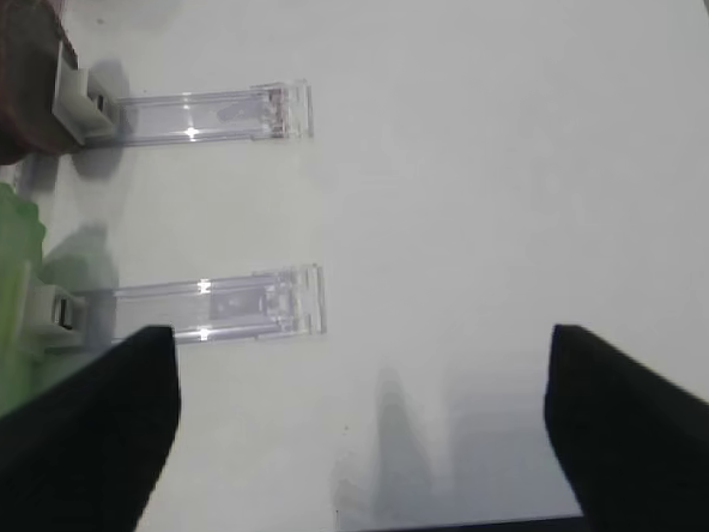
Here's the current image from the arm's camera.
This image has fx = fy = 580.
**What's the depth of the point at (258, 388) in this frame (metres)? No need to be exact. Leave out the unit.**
0.31

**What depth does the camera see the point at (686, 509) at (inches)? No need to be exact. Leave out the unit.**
3

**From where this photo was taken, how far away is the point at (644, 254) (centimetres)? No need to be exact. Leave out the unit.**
33

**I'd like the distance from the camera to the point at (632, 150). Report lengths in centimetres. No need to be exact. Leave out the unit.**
35

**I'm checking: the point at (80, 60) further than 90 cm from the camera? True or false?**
false

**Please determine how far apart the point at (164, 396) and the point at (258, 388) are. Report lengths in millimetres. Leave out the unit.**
199

